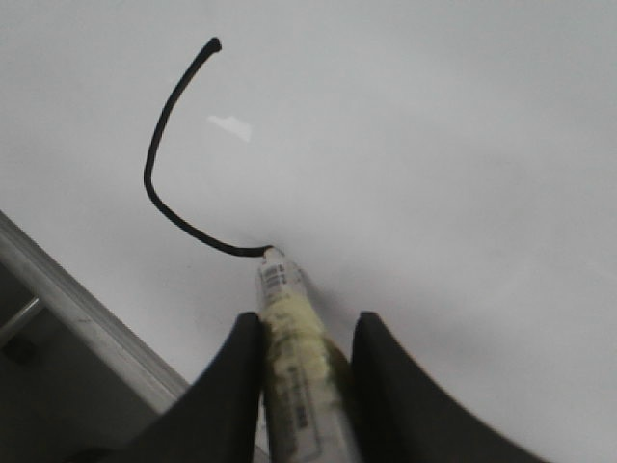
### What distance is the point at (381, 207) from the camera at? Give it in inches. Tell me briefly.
Somewhere near 6.3 inches.

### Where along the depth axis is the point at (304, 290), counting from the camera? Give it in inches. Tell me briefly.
Its depth is about 5.2 inches.

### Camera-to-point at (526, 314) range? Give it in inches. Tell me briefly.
5.8 inches or so.

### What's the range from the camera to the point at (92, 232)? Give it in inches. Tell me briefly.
7.9 inches.

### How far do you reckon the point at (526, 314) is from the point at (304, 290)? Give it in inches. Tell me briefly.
Just about 2.8 inches.

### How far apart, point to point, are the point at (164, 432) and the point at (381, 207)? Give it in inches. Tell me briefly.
Just about 4.3 inches.

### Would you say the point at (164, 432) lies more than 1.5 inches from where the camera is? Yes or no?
yes

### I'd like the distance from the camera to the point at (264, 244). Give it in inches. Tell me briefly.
The camera is 6.9 inches from the point at (264, 244).

